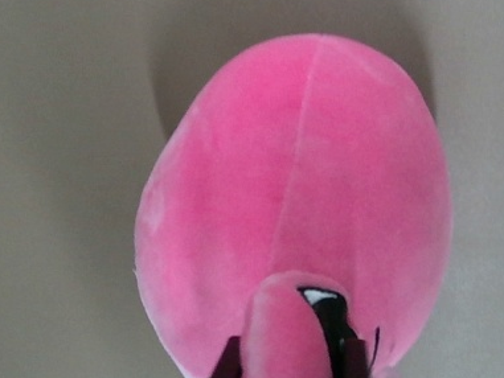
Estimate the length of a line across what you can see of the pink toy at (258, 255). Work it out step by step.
Physical span ≈ 12.0 cm
Endpoints: (142, 193), (414, 339)
Span in pixels = √((414 - 142)² + (339 - 193)²) = 309 px
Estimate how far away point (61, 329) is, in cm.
37.3
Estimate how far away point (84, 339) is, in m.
0.374
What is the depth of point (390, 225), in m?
0.171
